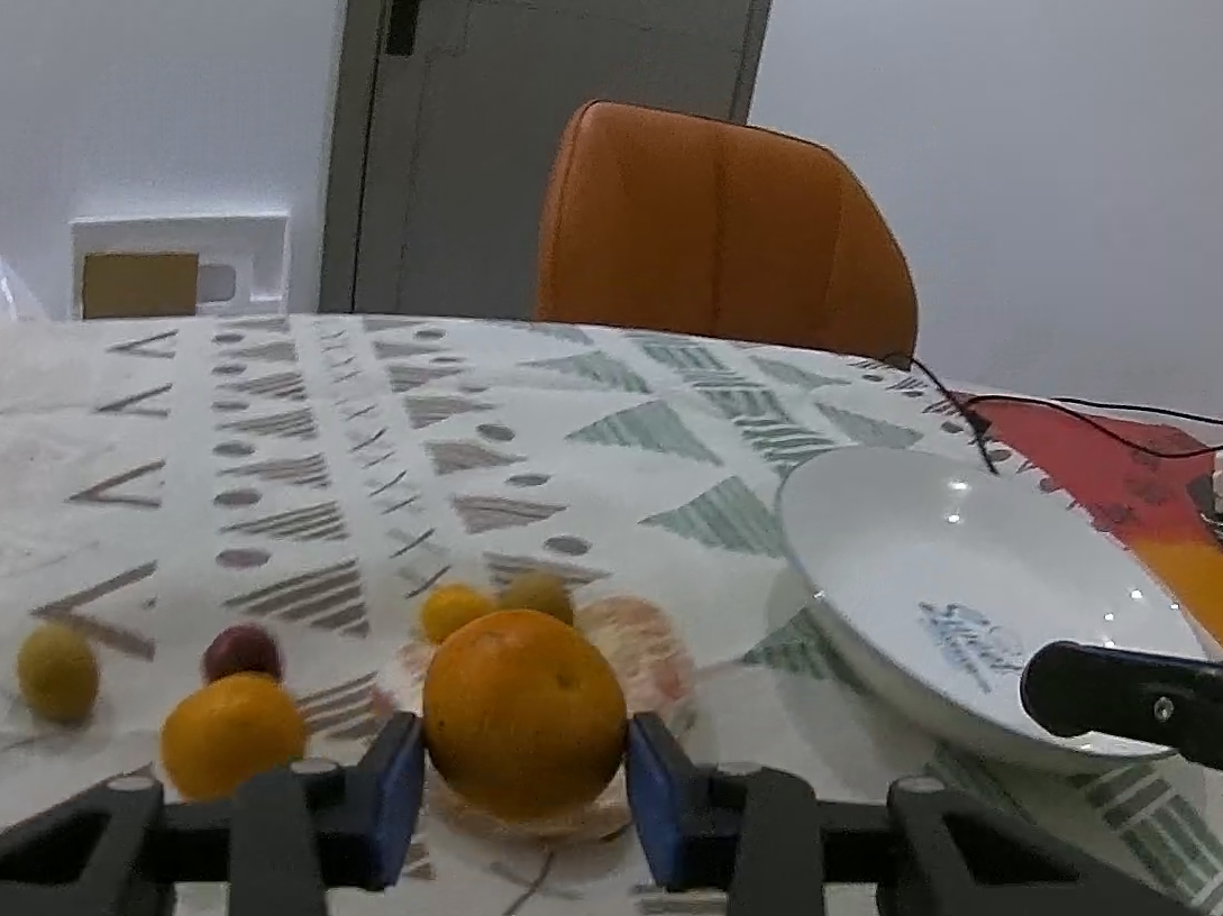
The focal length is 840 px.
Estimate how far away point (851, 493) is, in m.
0.35
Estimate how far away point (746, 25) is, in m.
1.55
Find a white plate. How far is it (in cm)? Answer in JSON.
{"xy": [945, 570], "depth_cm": 35.2}
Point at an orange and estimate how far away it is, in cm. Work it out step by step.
Location: (521, 697)
Endpoints: (524, 610), (524, 821)
Size in pixels = 821 − 610 = 211 px
Actual size ≈ 3.6 cm
Depth = focal length × actual size / size in pixels = 840 × 3.6 / 211 = 14.3 cm
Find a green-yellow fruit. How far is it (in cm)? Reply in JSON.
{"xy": [60, 672], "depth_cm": 20.9}
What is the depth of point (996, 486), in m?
0.37
